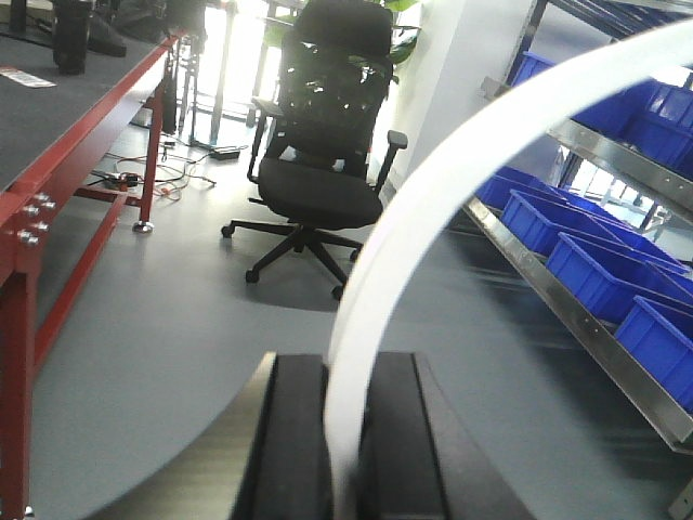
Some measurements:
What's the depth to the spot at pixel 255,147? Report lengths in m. 2.08
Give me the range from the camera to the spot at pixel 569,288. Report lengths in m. 1.93
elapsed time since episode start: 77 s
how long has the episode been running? The episode has been running for 77 s.
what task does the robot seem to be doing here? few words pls holding or moving a curved white tube
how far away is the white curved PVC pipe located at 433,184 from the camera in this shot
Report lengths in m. 0.08
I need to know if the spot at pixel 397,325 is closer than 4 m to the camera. Yep.
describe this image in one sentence A gripper's view of a workspace with a white curved tube up close, a black office chair, a red-framed table on the left and shelves of blue bins on the right.
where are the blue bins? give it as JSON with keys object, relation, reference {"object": "blue bins", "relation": "on", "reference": "metal shelves"}
